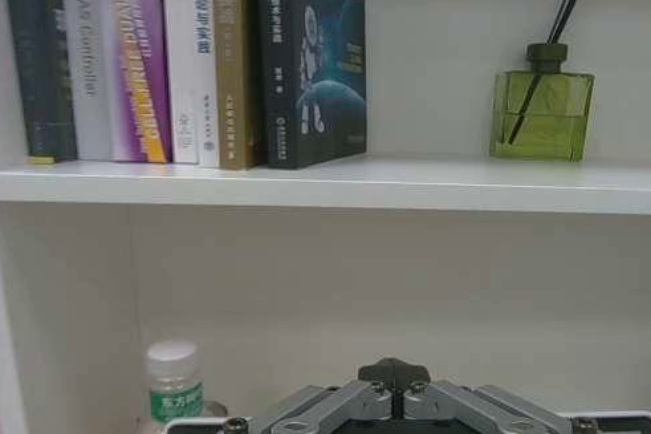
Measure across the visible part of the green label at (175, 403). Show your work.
True span: about 3.8 cm
Opposite edges: (151, 408), (202, 399)
Span in the image = sqrt((202 - 151)^2 + (408 - 399)^2) = 52 px
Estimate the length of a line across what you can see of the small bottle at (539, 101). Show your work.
True span: about 9.4 cm
Opposite edges: (495, 98), (589, 105)
Span in the image = sqrt((589 - 495)^2 + (105 - 98)^2) = 94 px
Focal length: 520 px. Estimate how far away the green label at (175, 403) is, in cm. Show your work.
Depth = focal length * true span / span in the image = 520 * 3.8 / 52 = 38.0 cm
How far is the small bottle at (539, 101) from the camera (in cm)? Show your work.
Depth = focal length * true span / span in the image = 520 * 9.4 / 94 = 52.0 cm
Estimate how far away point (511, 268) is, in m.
0.619
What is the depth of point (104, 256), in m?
0.503
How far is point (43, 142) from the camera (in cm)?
37.5
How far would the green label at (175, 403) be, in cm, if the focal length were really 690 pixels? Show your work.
Depth = focal length * true span / span in the image = 690 * 3.8 / 52 = 50.4 cm
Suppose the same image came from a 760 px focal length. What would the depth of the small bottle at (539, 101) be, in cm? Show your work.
Depth = focal length * true span / span in the image = 760 * 9.4 / 94 = 76.0 cm
